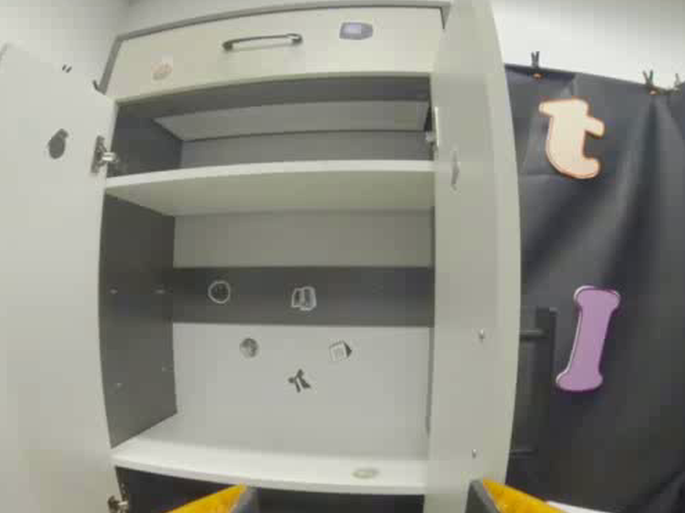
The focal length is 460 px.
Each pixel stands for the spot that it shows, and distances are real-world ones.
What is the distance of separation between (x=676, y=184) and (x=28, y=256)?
143.8 centimetres

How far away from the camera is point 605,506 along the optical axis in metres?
0.900

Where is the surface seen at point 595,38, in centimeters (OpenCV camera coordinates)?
(80.2, -85.1, 110.5)

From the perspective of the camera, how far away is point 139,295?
692mm

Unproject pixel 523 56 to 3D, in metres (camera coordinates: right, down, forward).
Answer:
(0.527, -0.704, 1.124)

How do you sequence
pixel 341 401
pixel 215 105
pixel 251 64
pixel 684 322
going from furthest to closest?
pixel 684 322, pixel 341 401, pixel 215 105, pixel 251 64

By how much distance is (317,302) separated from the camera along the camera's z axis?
82.0 centimetres

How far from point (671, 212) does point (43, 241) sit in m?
1.379

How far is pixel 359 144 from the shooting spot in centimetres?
80.8

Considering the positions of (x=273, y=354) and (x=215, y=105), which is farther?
(x=273, y=354)

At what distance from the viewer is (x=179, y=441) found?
0.623m

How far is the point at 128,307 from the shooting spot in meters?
0.648

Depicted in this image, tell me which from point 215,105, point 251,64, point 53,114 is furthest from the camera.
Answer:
point 215,105

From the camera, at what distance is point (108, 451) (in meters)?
0.513

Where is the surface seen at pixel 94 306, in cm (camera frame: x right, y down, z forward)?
(-34.7, 6.8, 54.7)

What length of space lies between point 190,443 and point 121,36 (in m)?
0.778

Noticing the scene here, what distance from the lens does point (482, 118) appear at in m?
0.293

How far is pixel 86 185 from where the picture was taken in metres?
0.526

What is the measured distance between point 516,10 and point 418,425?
1.424 m

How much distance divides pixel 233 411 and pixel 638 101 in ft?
4.734

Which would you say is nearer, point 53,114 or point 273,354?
point 53,114

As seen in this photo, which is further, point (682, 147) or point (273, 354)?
point (682, 147)

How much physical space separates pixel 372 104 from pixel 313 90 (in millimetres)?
106
